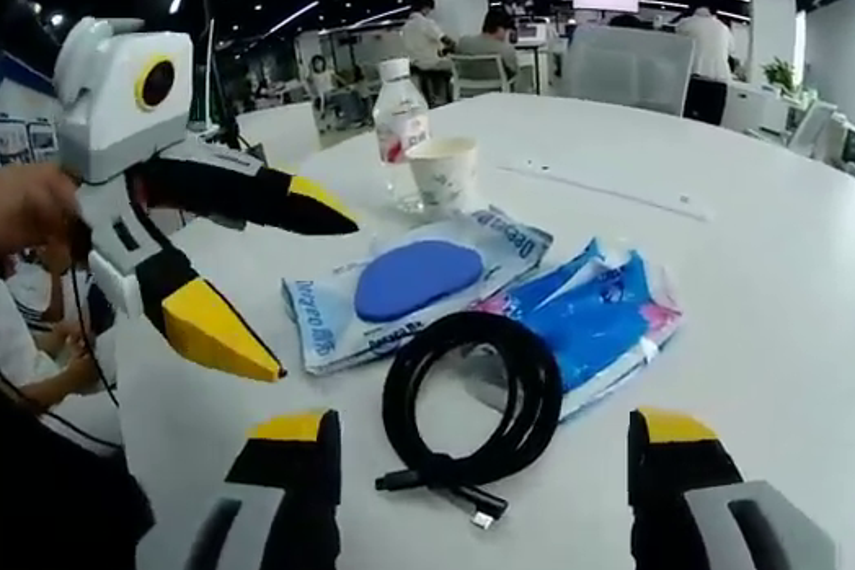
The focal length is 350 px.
Measured across, the paper cup comes to 6.2 centimetres.
